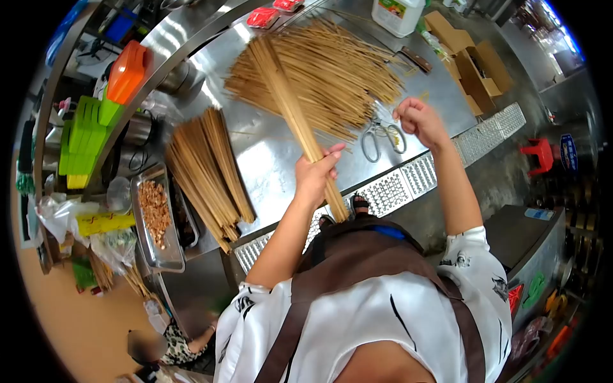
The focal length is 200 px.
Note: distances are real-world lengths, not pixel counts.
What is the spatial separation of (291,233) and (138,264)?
97.7cm

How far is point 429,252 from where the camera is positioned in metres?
1.242

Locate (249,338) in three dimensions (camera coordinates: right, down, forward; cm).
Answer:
(-7.0, 16.8, 17.3)

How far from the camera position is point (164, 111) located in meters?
0.643

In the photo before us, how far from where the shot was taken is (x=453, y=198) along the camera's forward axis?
12.23 inches

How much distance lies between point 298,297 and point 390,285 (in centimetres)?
11.7

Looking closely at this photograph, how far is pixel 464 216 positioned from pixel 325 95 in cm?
44.1

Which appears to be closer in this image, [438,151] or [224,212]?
[438,151]

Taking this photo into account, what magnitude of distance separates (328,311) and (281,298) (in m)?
0.074

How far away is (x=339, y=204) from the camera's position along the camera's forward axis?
37.6 centimetres

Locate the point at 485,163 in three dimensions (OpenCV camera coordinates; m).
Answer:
(1.583, -0.267, 1.244)

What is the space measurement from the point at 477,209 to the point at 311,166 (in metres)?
0.342

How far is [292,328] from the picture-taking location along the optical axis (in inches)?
7.32

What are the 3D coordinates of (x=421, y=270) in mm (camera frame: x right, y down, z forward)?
(130, 91, 191)

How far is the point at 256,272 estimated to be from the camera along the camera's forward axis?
33.8 cm

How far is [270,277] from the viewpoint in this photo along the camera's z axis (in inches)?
13.26

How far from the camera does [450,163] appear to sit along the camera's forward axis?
30.7cm

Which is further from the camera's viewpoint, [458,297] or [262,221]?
[262,221]

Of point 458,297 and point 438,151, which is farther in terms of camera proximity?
point 438,151

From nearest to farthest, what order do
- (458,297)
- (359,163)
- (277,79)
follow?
(458,297) → (277,79) → (359,163)

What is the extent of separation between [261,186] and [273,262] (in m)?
0.282

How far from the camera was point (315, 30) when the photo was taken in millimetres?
499

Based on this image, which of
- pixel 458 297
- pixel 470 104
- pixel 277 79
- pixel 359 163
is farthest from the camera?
pixel 470 104
